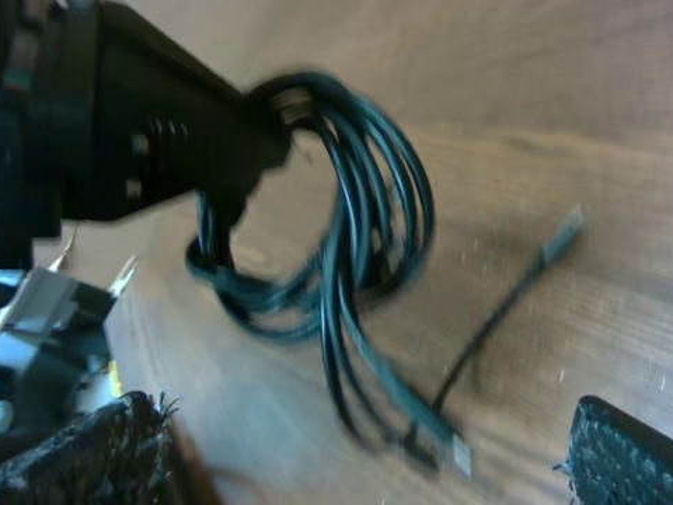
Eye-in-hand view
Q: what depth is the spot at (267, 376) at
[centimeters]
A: 39.7 cm
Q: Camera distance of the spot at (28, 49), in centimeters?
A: 13.1 cm
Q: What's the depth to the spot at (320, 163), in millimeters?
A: 489 mm
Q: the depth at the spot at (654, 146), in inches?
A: 8.7 in
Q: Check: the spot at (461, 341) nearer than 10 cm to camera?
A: no
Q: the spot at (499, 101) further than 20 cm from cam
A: yes
